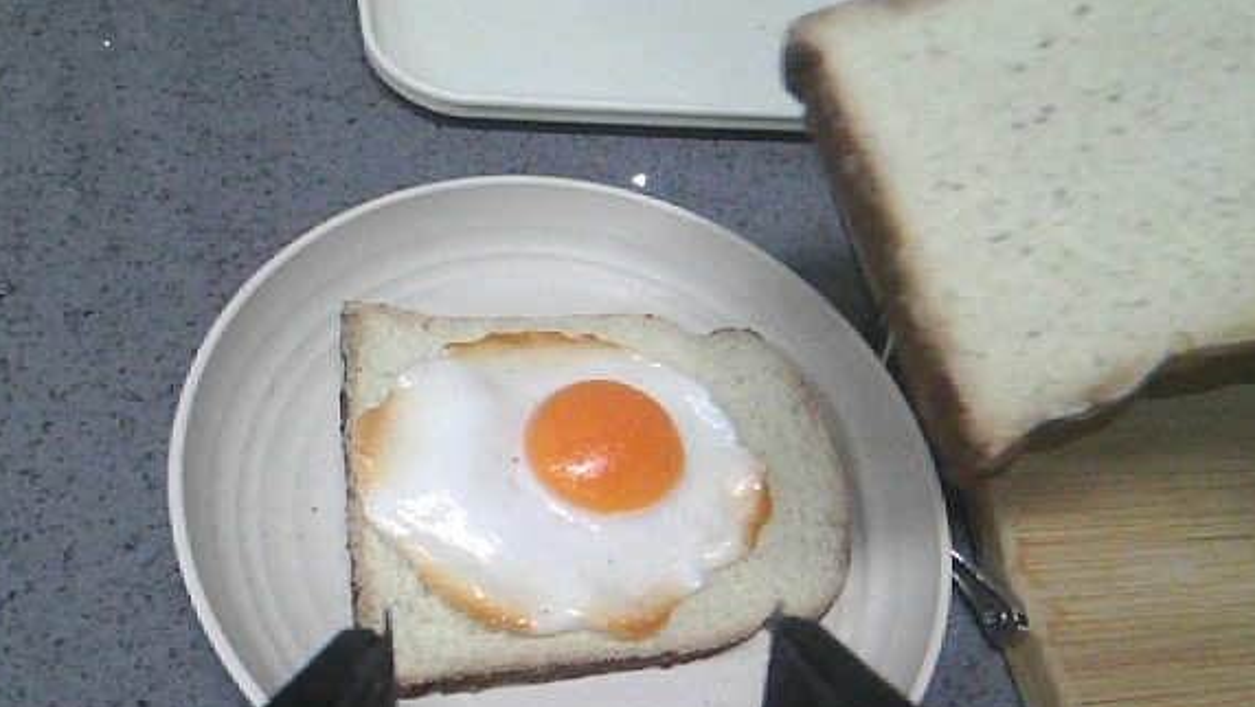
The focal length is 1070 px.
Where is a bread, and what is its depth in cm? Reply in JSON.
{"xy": [795, 571], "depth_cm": 28.0}
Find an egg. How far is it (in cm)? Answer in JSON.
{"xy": [556, 477], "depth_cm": 27.0}
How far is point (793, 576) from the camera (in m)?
0.279
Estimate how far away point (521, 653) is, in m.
0.252
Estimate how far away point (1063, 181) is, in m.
0.219
